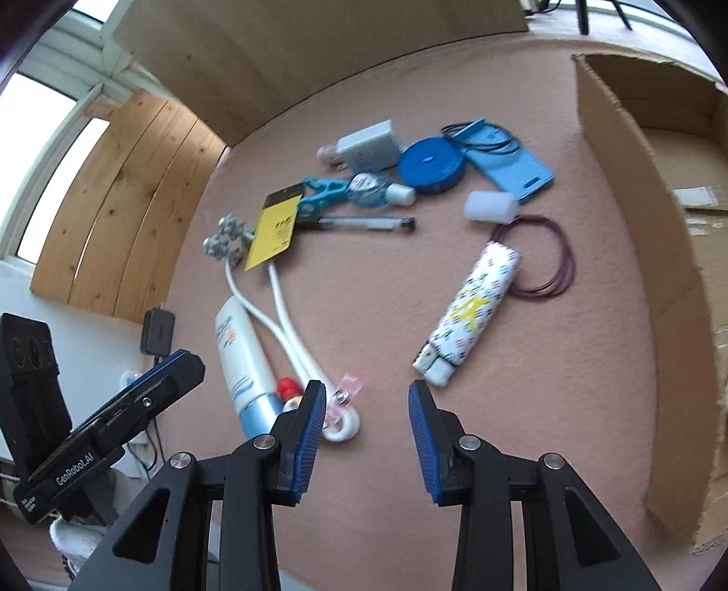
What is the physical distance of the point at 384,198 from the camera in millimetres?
189

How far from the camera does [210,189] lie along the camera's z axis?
433 mm

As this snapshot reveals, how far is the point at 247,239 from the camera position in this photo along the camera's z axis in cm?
25.7

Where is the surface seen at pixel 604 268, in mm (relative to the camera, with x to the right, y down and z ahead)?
(117, -16, 103)

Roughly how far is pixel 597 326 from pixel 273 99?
472 millimetres

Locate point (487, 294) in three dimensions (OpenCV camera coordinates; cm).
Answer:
(5.8, -0.1, 12.6)

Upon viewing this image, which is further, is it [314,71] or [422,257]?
[314,71]

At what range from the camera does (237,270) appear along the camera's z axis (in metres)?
0.276

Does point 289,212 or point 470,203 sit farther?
point 289,212

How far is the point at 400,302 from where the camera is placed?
16.3 centimetres

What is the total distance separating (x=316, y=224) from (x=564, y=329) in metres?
0.185

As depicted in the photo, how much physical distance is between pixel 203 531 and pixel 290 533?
0.487 ft

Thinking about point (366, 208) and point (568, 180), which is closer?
point (568, 180)

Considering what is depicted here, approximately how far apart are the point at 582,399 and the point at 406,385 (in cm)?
9.0

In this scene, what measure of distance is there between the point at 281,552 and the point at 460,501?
182mm

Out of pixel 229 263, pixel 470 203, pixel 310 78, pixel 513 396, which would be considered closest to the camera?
pixel 513 396

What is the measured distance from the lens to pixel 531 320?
0.394 ft

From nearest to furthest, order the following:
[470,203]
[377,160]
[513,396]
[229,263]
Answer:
[513,396] → [470,203] → [377,160] → [229,263]

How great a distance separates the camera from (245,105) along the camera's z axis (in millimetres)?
353

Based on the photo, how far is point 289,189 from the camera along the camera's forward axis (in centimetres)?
25.0

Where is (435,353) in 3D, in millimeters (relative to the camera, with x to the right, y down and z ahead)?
(35, 28, 133)

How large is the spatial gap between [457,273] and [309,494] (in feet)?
0.536

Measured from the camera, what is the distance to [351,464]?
0.143 metres
